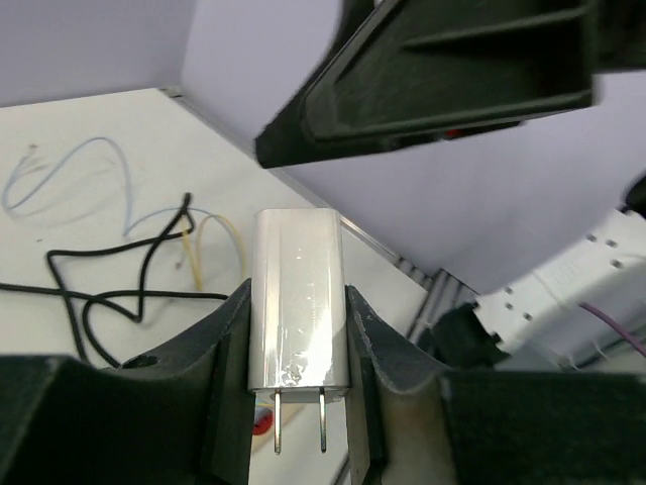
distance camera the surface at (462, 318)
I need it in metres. 0.480 metres
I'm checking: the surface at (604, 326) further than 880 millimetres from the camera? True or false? False
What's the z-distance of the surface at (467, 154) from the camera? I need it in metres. 0.677 metres
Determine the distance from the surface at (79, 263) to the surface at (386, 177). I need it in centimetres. 53.3 centimetres
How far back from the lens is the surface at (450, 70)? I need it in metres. 0.111 metres
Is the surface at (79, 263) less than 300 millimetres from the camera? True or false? False
